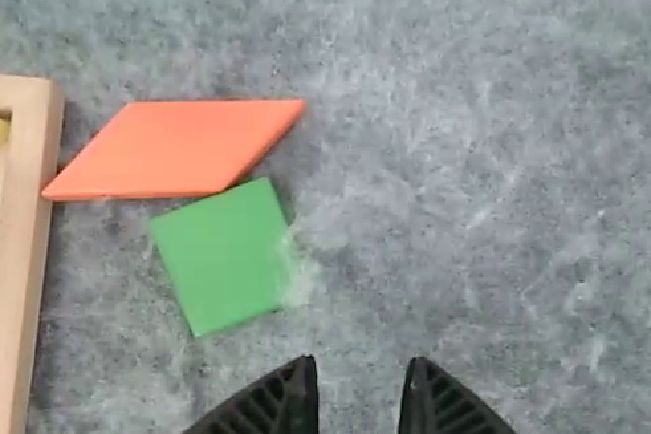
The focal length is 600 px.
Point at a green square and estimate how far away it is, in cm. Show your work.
Location: (223, 254)
Endpoints: (207, 198), (252, 316)
Apparent span = √((252 - 207)² + (316 - 198)²) = 126 px
Physical span ≈ 3.5 cm
Depth = focal length × physical span / apparent span = 600 × 3.5 / 126 = 16.7 cm
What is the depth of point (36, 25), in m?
0.17
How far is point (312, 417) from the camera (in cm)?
11.3
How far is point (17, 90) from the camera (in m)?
0.16
